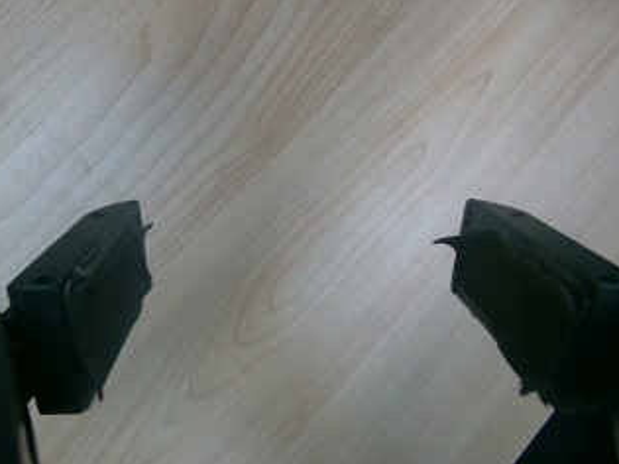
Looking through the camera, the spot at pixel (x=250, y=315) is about 0.19 m away.
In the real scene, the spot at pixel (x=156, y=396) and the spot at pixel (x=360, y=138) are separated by 0.15 m, point to point.
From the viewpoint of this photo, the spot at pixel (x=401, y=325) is 0.20 m away.
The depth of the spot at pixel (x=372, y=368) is 0.19 m.
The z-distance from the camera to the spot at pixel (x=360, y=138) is 0.20 m.
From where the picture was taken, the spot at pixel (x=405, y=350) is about 0.20 m away.
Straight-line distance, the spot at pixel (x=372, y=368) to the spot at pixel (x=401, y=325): 0.02 m.
